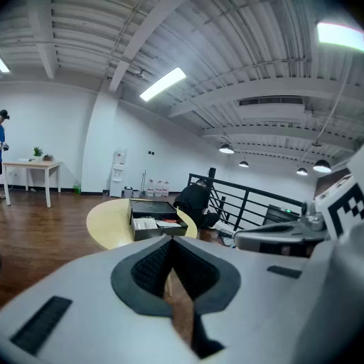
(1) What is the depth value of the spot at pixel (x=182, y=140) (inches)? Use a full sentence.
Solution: Along the camera's viewing axis, the spot at pixel (x=182, y=140) is 156.8 in out.
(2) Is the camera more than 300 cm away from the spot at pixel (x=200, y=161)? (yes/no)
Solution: yes
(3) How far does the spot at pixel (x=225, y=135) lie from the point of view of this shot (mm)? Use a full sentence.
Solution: The distance between the lens and the spot at pixel (x=225, y=135) is 3781 mm.
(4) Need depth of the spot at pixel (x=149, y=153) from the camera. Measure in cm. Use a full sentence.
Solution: The distance from the camera to the spot at pixel (x=149, y=153) is 326.5 cm.
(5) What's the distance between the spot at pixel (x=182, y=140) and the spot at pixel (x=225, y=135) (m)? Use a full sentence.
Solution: The estimated distance from the spot at pixel (x=225, y=135) to the spot at pixel (x=182, y=140) is 1.631 m.
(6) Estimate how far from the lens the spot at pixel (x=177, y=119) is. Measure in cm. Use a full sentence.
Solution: From where the picture was taken, the spot at pixel (x=177, y=119) is about 357.3 cm away.
